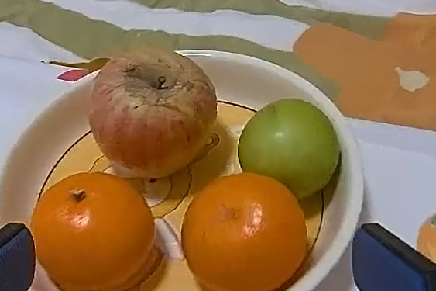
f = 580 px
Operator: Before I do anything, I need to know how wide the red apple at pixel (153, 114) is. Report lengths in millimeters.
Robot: 69
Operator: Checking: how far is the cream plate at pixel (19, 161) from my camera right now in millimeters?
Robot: 329
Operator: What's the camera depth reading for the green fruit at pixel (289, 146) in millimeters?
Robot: 284
